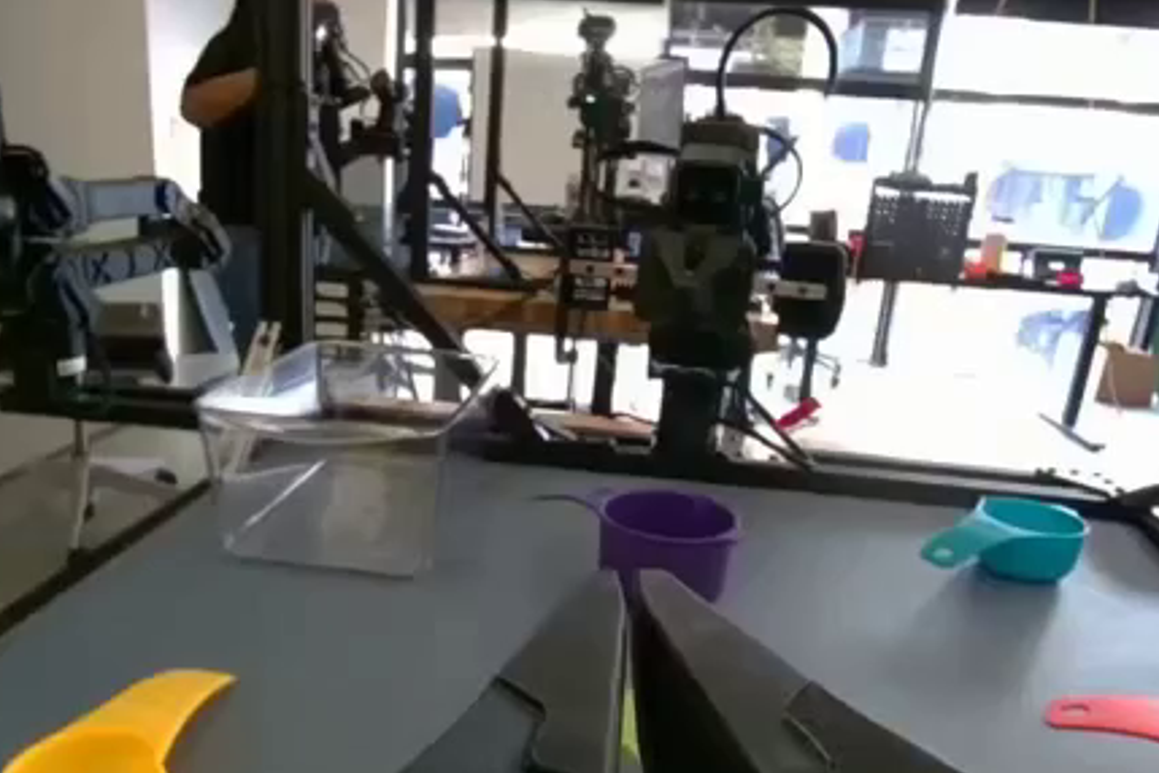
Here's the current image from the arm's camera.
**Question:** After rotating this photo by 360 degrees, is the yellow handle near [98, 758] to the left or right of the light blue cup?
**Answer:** left

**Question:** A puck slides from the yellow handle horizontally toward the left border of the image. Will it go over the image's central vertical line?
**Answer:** no

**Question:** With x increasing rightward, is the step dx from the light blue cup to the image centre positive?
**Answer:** no

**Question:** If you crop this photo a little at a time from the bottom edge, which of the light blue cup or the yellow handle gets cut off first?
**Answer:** the yellow handle

